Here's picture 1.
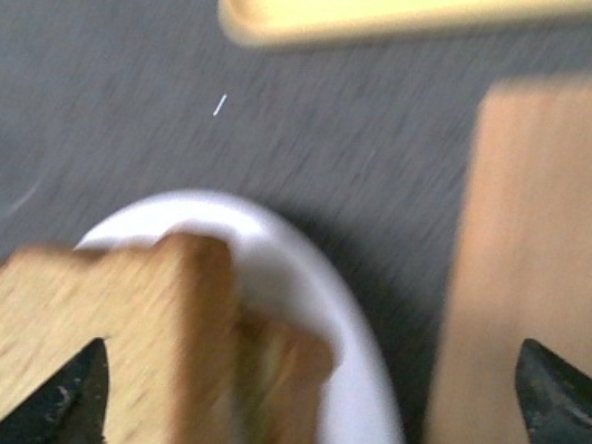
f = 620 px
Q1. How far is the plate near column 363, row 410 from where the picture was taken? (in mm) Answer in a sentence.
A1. The depth at the plate near column 363, row 410 is 176mm.

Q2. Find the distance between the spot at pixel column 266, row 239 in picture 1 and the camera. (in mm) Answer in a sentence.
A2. The estimated depth of the spot at pixel column 266, row 239 in picture 1 from the camera is 210mm.

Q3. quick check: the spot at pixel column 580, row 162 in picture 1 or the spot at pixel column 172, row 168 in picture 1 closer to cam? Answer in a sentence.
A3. Between the spot at pixel column 580, row 162 in picture 1 and the spot at pixel column 172, row 168 in picture 1, the lens is nearest to the spot at pixel column 580, row 162 in picture 1.

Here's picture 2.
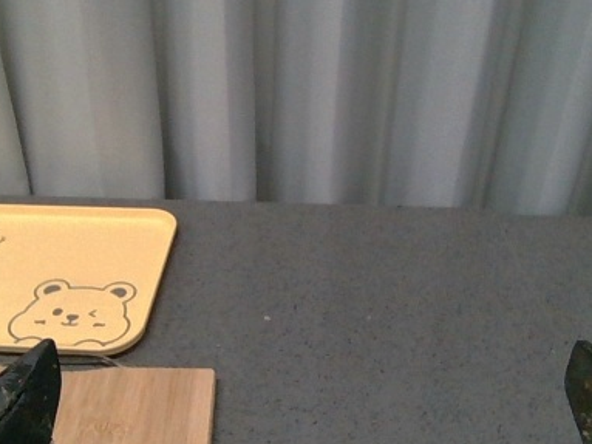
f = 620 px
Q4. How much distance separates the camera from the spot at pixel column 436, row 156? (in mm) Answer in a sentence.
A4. The range from the camera to the spot at pixel column 436, row 156 is 727mm.

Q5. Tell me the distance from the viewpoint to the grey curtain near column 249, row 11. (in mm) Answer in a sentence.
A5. The camera sees the grey curtain near column 249, row 11 at a depth of 644mm.

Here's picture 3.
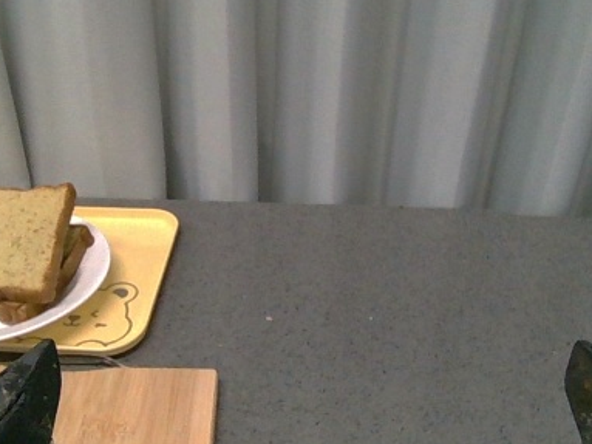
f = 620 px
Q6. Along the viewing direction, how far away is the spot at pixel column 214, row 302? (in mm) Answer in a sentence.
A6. From the lens, the spot at pixel column 214, row 302 is about 570mm away.

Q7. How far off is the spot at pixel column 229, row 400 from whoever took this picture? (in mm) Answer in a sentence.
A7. The spot at pixel column 229, row 400 appears at a camera distance of 466mm.

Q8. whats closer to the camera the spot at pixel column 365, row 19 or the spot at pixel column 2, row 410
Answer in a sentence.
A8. The nearer to the camera, of the spot at pixel column 365, row 19 and the spot at pixel column 2, row 410, is the spot at pixel column 2, row 410.

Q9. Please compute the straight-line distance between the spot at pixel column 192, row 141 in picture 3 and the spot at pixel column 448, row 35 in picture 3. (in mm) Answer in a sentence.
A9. The 3D distance between the spot at pixel column 192, row 141 in picture 3 and the spot at pixel column 448, row 35 in picture 3 comes to 305mm.

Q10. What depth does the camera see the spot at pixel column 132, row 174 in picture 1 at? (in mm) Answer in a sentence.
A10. Along the camera's viewing axis, the spot at pixel column 132, row 174 in picture 1 is 304mm out.

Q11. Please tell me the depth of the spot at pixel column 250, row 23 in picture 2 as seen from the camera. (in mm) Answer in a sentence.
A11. The distance from the camera to the spot at pixel column 250, row 23 in picture 2 is 650mm.

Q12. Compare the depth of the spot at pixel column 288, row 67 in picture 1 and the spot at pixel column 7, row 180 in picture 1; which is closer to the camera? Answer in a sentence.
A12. Of the spot at pixel column 288, row 67 in picture 1 and the spot at pixel column 7, row 180 in picture 1, the lower depth value goes to the spot at pixel column 288, row 67 in picture 1.

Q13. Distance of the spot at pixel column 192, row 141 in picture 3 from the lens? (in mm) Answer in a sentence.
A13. The distance from the camera to the spot at pixel column 192, row 141 in picture 3 is 713mm.

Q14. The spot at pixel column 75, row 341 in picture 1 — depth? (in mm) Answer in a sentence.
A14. The z-distance from the camera to the spot at pixel column 75, row 341 in picture 1 is 184mm.

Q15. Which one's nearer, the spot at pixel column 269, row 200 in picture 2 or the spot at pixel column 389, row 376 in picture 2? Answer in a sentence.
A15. The nearer to the camera, of the spot at pixel column 269, row 200 in picture 2 and the spot at pixel column 389, row 376 in picture 2, is the spot at pixel column 389, row 376 in picture 2.

